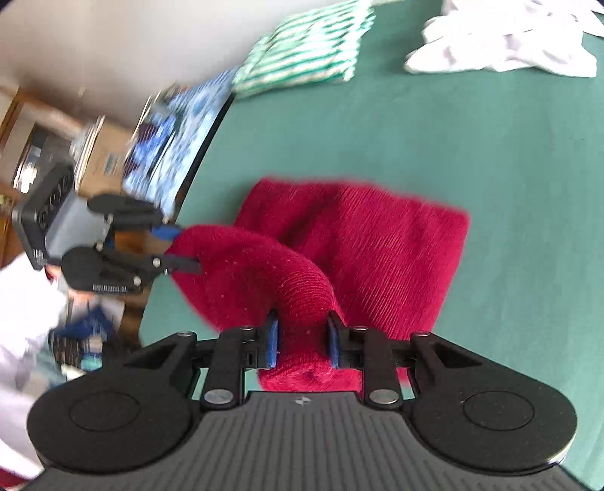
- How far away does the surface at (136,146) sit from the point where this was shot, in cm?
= 85.4
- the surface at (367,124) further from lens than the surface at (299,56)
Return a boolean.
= false
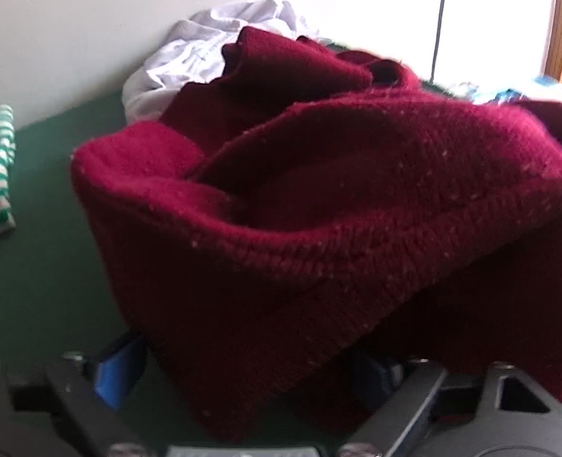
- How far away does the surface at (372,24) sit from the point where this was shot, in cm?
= 59.7
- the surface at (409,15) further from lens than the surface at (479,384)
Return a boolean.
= true
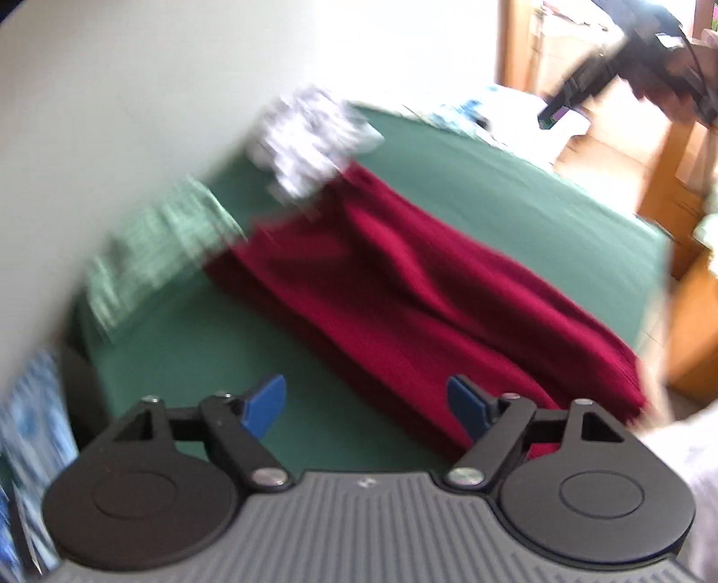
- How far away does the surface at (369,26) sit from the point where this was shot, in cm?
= 64.2
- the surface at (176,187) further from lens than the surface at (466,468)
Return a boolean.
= true
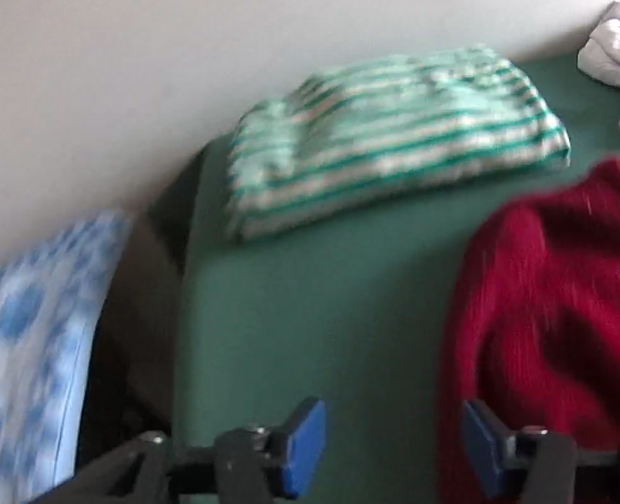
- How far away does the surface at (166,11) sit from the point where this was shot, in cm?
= 43.4
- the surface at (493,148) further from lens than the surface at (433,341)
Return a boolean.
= true
